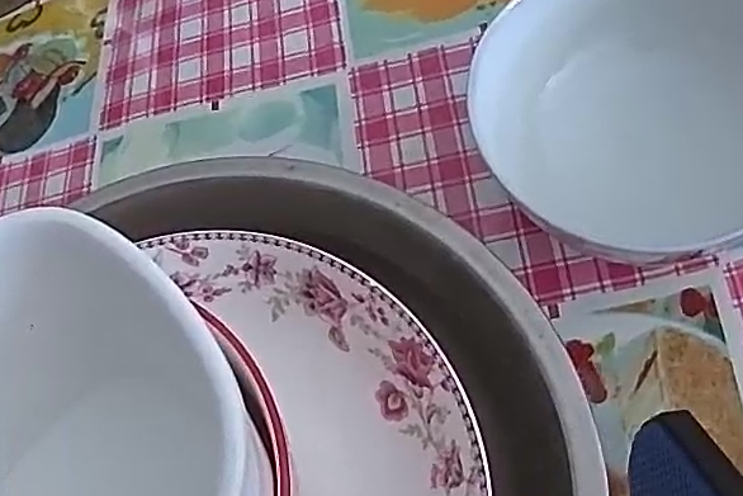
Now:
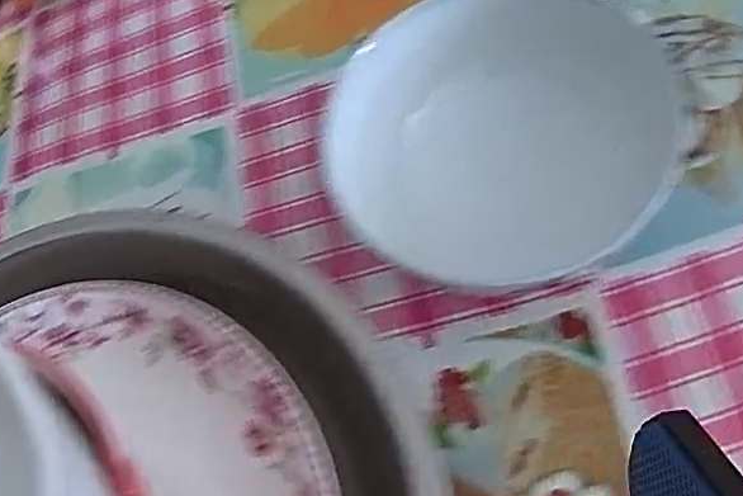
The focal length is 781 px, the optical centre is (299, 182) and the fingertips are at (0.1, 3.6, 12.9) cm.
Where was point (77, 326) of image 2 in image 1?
[192, 276]
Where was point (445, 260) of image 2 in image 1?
[593, 225]
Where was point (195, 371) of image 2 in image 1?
[326, 328]
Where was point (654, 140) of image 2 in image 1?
out of view
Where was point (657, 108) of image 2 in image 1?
out of view
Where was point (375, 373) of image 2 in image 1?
[530, 333]
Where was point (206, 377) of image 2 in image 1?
[337, 335]
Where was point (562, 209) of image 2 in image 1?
[707, 184]
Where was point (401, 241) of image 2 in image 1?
[544, 204]
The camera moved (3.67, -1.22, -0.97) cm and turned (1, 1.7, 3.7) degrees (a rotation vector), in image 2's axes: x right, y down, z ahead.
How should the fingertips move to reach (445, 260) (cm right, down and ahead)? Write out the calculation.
Match in image 1: (593, 225)
Lens distortion: too large to triangulate
Estimated depth ≈ 24.3 cm
Right of the camera = (x - centre x) × depth / focal length = (445 - 299) × 24.3 / 781 = 4.5 cm
Down from the camera = (y - centre y) × depth / focal length = (260 - 182) × 24.3 / 781 = 2.4 cm
Offset = (right, down, depth) - fingertips = (4.5, 2.4, 24.3) - (0.1, 3.6, 12.9) = (4.4, -1.2, 11.4) cm
Between the fingers? no
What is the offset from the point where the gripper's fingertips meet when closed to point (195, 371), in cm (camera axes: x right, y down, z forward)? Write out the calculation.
Match in image 1: (326, 328)
Lens distortion: small
With the camera's turn undone = (326, 328) rotated by (-1, -1.7, -3.7) degrees = (313, 341)
Disparity in x = 313 - 195 = 118 px
Pixels from centre = 313 - 299 = 14 px
Depth = (focal length × move right - pixels from centre × move ahead) / disparity = (781 × 3.67 - 14 × (-0.97)) / 118 = (2866.27 - (-13.58)) / 118 = 2879.85 / 118 = 24.4 cm
Right of the camera = (x - centre x) × depth / focal length = (195 - 299) × 24.4 / 781 = -3.2 cm
Down from the camera = (y - centre y) × depth / focal length = (371 - 182) × 24.4 / 781 = 5.9 cm
Offset = (right, down, depth) - fingertips = (-3.2, 5.9, 24.4) - (0.1, 3.6, 12.9) = (-3.3, 2.3, 11.5) cm
Between the fingers? no
